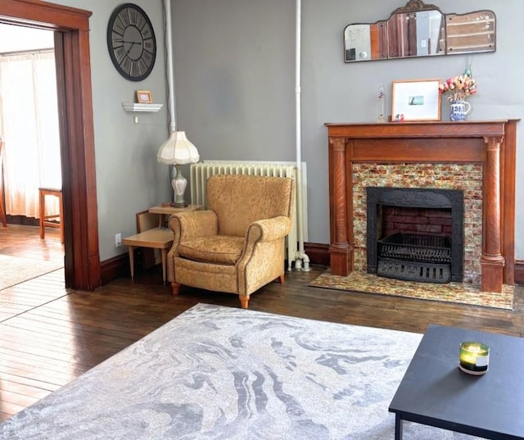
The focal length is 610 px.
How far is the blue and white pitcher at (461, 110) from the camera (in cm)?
455.5
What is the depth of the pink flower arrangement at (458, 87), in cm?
455.1
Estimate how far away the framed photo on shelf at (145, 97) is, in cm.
537.7
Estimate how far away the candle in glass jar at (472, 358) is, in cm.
231.8
